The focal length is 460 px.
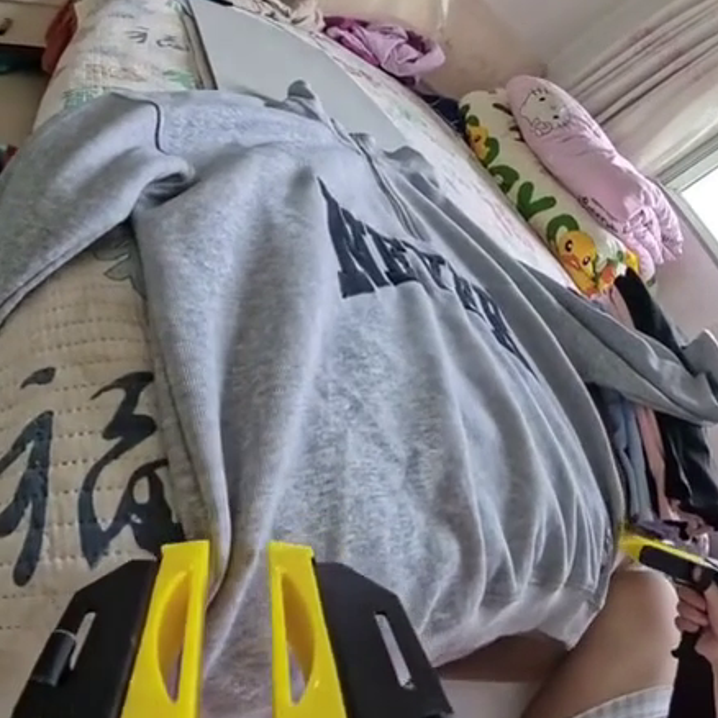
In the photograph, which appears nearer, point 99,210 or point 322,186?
point 99,210

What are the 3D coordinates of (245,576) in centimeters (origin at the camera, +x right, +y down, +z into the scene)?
(-4.4, 8.4, 16.3)

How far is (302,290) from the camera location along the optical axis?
0.284m

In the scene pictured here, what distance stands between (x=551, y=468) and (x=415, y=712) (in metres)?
0.392

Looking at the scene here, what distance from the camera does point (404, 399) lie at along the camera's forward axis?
30.7 cm

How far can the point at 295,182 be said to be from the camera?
1.289ft

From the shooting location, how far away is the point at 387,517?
0.782 feet

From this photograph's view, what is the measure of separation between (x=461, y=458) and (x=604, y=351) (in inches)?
18.32

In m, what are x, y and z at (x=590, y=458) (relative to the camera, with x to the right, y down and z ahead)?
(0.308, 0.105, 0.574)

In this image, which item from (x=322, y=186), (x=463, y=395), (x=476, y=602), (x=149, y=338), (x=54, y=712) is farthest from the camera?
(x=322, y=186)

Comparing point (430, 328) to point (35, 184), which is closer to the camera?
point (35, 184)

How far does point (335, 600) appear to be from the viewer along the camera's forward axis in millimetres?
91

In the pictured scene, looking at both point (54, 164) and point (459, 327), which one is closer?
point (54, 164)

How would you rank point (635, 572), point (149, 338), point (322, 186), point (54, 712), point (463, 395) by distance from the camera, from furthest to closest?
1. point (635, 572)
2. point (322, 186)
3. point (463, 395)
4. point (149, 338)
5. point (54, 712)

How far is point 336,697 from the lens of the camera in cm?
6.4

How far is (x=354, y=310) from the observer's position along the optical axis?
1.118 ft

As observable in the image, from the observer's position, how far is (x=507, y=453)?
368 mm

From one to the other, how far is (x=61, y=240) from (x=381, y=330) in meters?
0.218

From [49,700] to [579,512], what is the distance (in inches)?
19.70

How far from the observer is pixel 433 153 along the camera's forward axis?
113.3 centimetres

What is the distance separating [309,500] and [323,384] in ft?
0.253

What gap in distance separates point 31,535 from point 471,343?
1.291ft

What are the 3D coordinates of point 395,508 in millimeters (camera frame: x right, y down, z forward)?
(22, 80, 246)
